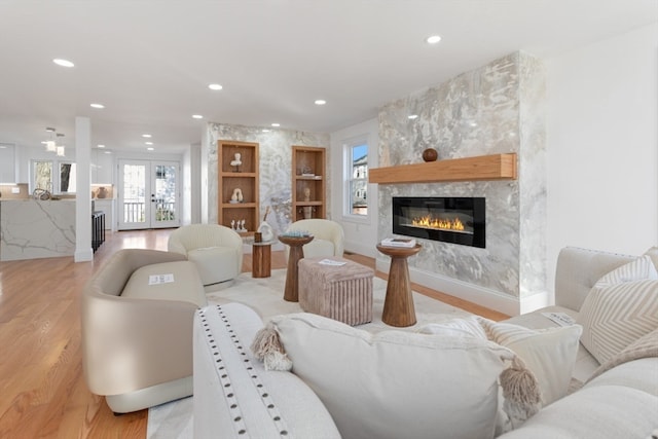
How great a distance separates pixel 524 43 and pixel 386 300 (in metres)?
2.63

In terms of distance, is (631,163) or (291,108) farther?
(291,108)

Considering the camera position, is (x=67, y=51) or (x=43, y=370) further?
(x=67, y=51)

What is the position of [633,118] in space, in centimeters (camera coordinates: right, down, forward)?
(253, -84, 265)

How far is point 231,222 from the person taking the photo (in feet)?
20.4

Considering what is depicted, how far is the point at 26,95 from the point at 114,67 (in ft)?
6.65

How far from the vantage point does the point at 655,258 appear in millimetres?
1508

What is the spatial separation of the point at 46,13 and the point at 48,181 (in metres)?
8.71

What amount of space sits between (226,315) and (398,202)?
379 cm

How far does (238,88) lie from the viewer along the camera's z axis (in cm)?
401

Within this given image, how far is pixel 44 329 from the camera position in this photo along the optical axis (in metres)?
2.63

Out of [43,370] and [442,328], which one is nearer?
[442,328]

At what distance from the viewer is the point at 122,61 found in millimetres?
3207

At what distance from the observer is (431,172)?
371cm

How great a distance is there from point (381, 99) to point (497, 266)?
8.75 ft

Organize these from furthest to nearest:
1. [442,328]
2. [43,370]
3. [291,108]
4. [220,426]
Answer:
[291,108] > [43,370] > [442,328] > [220,426]

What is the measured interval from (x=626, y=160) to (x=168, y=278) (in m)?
3.92

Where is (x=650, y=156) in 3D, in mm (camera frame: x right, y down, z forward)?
(2597, -507, 2578)

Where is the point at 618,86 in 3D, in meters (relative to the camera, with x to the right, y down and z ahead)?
(2.47, -1.13, 2.73)

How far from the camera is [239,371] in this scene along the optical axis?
69cm

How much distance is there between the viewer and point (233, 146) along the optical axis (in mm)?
6195

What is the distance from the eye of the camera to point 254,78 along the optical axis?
3.67m

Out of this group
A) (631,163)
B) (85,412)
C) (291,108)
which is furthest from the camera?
(291,108)
